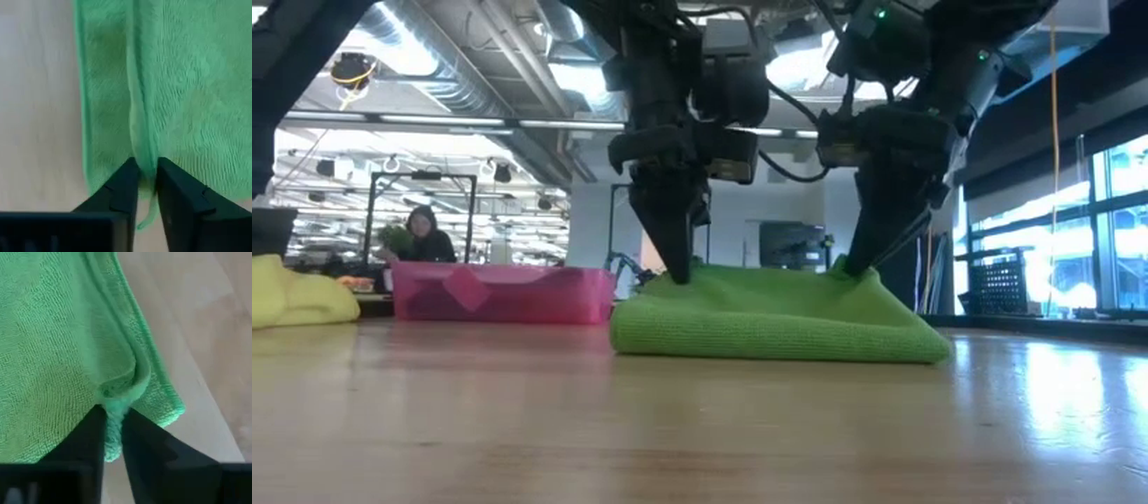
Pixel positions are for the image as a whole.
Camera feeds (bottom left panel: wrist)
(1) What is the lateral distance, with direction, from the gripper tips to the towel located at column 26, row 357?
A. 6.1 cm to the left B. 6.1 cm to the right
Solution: A
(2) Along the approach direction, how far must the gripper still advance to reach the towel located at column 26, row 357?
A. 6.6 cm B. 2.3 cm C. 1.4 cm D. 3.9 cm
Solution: A
